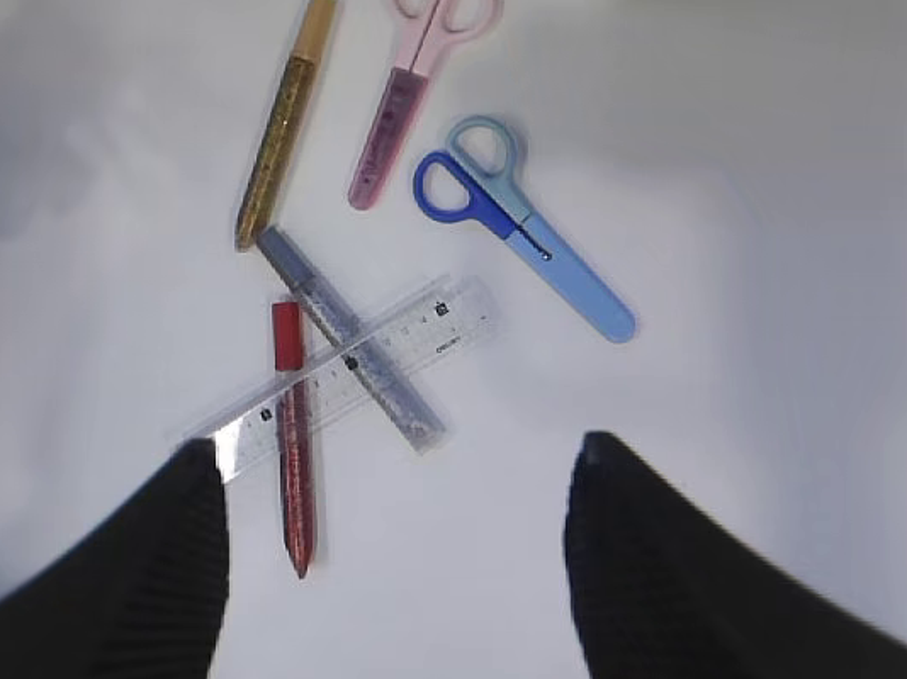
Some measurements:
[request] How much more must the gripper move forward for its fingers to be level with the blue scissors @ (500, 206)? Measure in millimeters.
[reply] The blue scissors @ (500, 206) is 259mm ahead.
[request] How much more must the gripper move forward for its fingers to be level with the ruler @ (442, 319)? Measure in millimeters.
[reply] The ruler @ (442, 319) is 237mm ahead.
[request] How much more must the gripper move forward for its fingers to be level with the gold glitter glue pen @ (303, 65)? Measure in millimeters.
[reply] The gold glitter glue pen @ (303, 65) is 311mm ahead.
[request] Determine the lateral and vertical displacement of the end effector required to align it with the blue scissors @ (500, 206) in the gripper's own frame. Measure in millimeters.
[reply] In the end effector's frame, pointing the fingers straight at the blue scissors @ (500, 206) calls for a shift of 54mm to the right and 52mm down.
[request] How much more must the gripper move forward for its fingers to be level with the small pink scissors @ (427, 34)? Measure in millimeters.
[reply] The small pink scissors @ (427, 34) is 309mm ahead.
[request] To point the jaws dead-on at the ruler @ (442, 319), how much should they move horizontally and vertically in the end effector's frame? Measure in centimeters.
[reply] Aligning the claw with the ruler @ (442, 319) in gripper coordinates takes 2.7cm to the right and 9.8cm down.
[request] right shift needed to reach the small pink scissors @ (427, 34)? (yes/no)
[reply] yes
